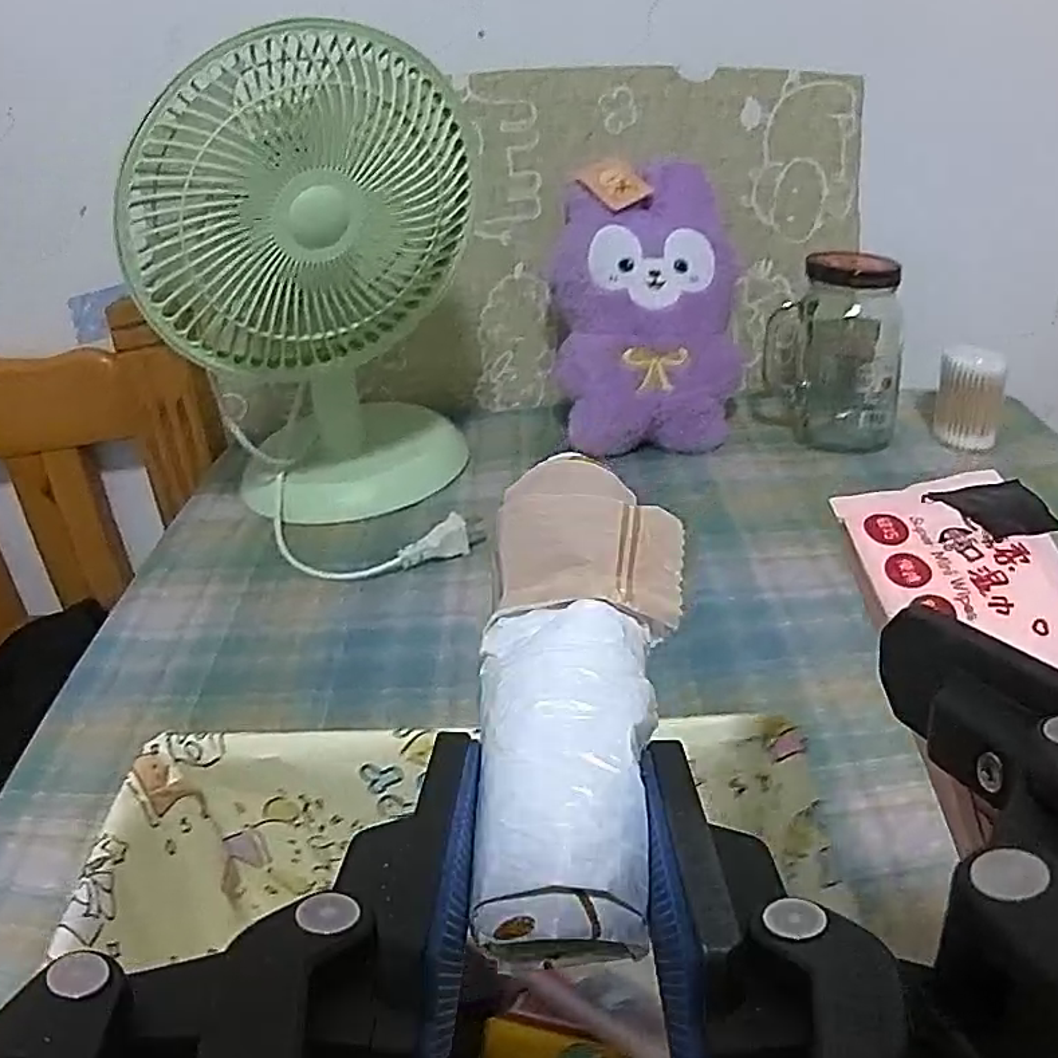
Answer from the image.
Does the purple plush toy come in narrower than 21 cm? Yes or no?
Yes
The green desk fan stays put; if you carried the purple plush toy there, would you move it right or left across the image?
Left
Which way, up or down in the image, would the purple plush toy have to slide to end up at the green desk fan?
Up
